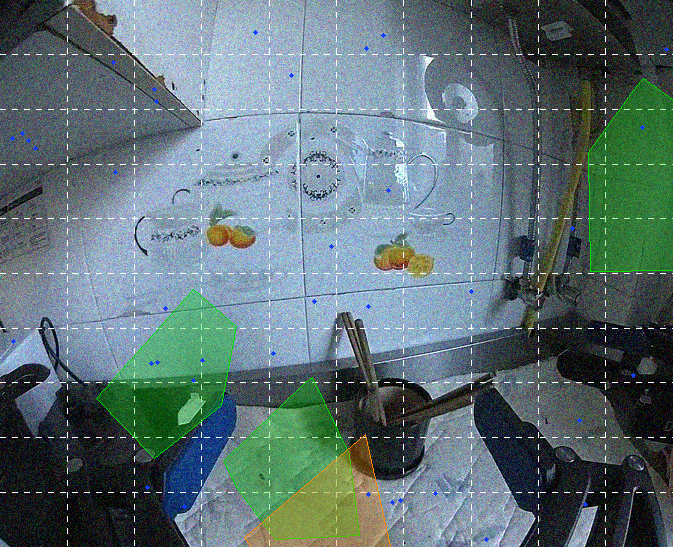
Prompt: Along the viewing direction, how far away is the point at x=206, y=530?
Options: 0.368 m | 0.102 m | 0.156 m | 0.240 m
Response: 0.240 m

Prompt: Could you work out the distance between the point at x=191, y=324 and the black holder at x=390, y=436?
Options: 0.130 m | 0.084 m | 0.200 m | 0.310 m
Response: 0.310 m

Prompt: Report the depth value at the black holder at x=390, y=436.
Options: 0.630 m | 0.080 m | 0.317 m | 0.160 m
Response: 0.317 m

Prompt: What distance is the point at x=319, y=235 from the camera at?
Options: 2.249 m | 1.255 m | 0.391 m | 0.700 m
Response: 0.391 m

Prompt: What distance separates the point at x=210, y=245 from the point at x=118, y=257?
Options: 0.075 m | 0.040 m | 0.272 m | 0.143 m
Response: 0.143 m

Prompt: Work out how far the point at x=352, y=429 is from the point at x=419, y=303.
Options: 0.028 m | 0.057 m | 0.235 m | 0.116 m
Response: 0.235 m

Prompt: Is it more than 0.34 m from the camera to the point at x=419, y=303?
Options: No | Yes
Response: Yes

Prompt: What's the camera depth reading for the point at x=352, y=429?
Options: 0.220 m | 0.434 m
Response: 0.434 m

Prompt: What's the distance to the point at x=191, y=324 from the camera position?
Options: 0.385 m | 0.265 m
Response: 0.385 m

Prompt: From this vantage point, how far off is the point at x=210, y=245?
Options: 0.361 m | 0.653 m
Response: 0.361 m

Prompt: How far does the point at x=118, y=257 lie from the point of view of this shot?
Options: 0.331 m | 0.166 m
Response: 0.331 m

